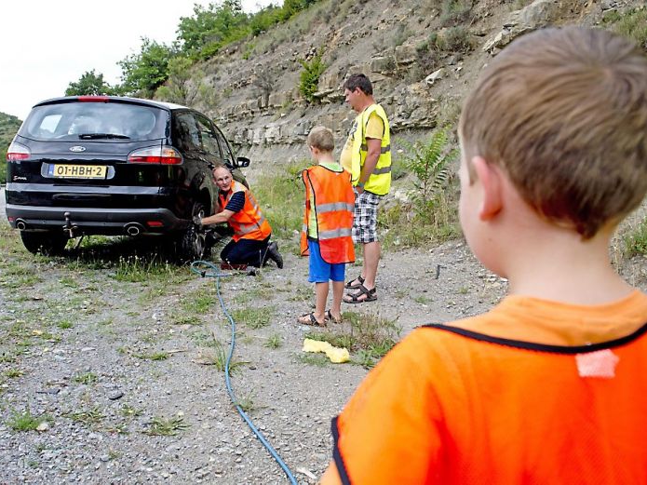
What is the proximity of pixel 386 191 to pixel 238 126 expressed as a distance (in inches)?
823

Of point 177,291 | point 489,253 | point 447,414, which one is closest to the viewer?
point 447,414

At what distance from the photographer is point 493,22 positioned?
575 inches

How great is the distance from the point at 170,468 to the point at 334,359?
1639mm

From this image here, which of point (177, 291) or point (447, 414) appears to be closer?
point (447, 414)

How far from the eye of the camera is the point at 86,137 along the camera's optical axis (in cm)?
642

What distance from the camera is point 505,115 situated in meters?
0.91

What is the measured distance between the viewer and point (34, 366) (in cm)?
398

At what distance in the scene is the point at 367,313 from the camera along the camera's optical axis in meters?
5.40

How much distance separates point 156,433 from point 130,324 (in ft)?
6.70

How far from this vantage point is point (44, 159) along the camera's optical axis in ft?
21.0

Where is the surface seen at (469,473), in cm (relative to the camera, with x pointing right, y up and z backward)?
(21, -34, -88)

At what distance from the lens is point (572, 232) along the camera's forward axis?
94 centimetres

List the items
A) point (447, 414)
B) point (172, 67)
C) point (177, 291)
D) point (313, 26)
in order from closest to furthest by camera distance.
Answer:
point (447, 414)
point (177, 291)
point (313, 26)
point (172, 67)

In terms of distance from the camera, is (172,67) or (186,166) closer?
(186,166)

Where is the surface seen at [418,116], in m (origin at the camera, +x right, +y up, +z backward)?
(2.22, 2.93, -13.89)

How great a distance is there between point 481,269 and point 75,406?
470cm

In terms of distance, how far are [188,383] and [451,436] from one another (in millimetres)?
3128

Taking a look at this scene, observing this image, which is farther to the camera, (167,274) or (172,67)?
(172,67)

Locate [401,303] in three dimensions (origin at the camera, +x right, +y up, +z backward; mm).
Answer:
(774, -608, -5890)

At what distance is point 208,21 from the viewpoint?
1898 inches

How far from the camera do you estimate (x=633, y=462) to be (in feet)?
2.97

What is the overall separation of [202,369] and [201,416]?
704 millimetres
